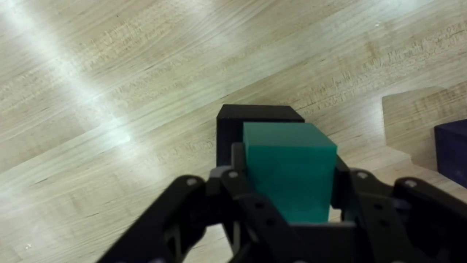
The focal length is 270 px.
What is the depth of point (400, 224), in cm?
8.7
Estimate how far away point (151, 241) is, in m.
0.083
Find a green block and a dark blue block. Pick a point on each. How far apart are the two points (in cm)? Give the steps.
Green block: pixel (288, 179), depth ≈ 14.0 cm
Dark blue block: pixel (454, 149), depth ≈ 23.5 cm
Gap in the image plane ≈ 16.5 cm
Depth gap = 23.5 - 14.0 = 9.5 cm
Straight-line distance = √(gap in the image plane² + depth gap²) = √(16.5² + 9.5²) = 19.0 cm
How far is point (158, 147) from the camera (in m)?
0.282
